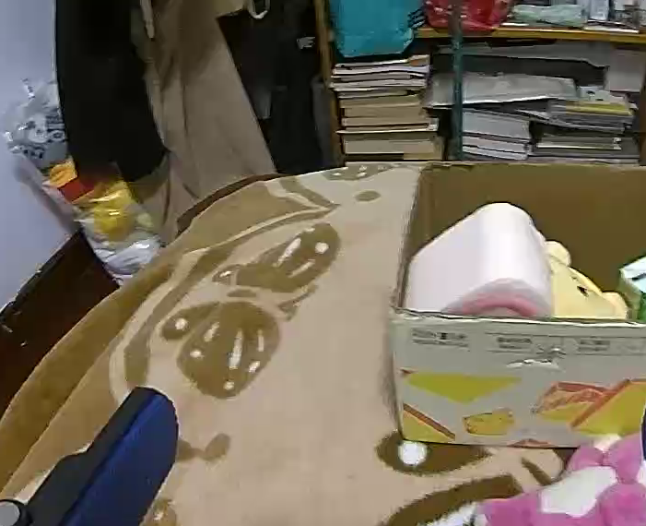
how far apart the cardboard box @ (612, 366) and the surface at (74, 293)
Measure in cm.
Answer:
124.6
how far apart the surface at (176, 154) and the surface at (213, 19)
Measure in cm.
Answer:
28.3
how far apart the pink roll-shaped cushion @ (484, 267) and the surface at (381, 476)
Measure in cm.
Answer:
14.7
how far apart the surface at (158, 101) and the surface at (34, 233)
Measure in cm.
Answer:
41.4
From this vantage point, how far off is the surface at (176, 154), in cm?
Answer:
113.5
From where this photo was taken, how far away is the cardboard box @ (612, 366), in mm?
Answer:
247
